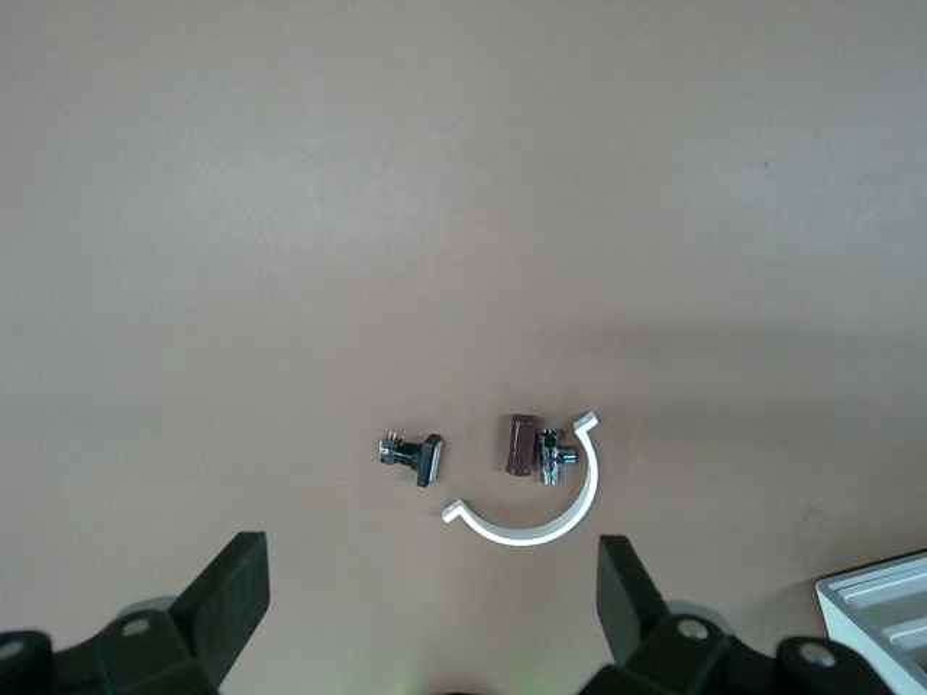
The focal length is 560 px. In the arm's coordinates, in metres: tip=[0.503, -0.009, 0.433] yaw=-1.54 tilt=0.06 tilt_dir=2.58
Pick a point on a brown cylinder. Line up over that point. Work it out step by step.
Brown cylinder: at (523, 435)
Going straight down, the gripper lands at: (472, 355)
Error right in the image ≈ 0.053 m
Error up in the image ≈ -0.082 m
Image right, in the arm's axes = (cos(yaw), sin(yaw)) = (cos(-1.54), sin(-1.54)) = (0.031, -1.000)
Image up, in the arm's axes = (-sin(yaw), cos(yaw)) = (1.000, 0.031)
Move = error right × image right + error up × image up = 0.053 × (0.031, -1.000) + (-0.082) × (1.000, 0.031) = (-0.080, -0.056) m
Goal = tip + move = (0.503, -0.009) + (-0.080, -0.056) = (0.423, -0.065) m
Distance to move = √((-0.080)² + (-0.056)²) = 0.098 m
Lined up to begin with (within 0.02 m)? 0.098 ≥ 0.02, so no
